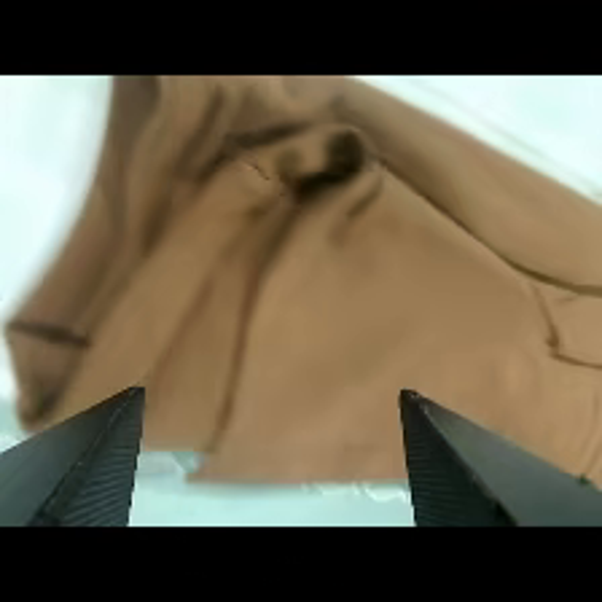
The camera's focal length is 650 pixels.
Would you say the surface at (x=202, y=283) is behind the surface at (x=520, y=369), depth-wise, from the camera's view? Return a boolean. false
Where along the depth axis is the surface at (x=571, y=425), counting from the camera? The surface at (x=571, y=425) sits about 41.6 centimetres away.
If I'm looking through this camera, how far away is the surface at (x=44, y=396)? That's 25.0 centimetres.
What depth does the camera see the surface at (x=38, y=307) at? 23.8 centimetres or so.
